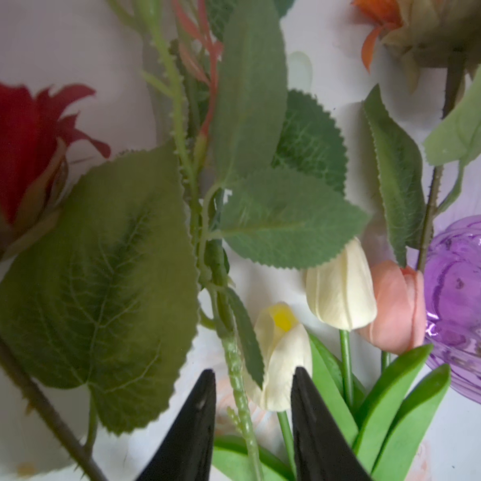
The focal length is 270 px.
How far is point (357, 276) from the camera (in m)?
0.122
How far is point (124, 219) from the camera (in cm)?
8.8
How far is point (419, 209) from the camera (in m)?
0.149
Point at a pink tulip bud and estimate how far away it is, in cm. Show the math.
Position in the image: (398, 304)
Endpoints: (386, 351), (406, 268)
Apparent span = √((406 − 386)² + (351 − 268)²) = 85 px
True span ≈ 4.1 cm
Depth = focal length × true span / apparent span = 270 × 4.1 / 85 = 13.0 cm
